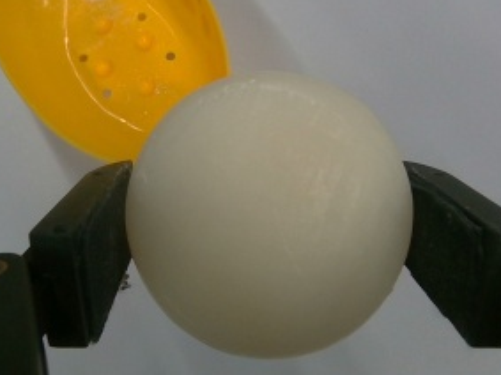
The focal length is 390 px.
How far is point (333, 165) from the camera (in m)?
0.081
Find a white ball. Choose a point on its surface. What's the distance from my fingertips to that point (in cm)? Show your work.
Where the fingertips would meet: at (263, 195), depth ≈ 11.2 cm
White ball: at (271, 206), depth ≈ 7.9 cm
Ahead = object depth − fingertip depth = 7.9 − 11.2 = -3.3 cm
Right of the fingertips ≈ -0.1 cm
Down from the fingertips ≈ 0.0 cm
Distance = √(ahead² + right² + down²) = √((-3.3)² + (-0.1)² + 0.0²) = 3.3 cm
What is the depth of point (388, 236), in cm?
8.2
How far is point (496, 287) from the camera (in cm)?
6.8
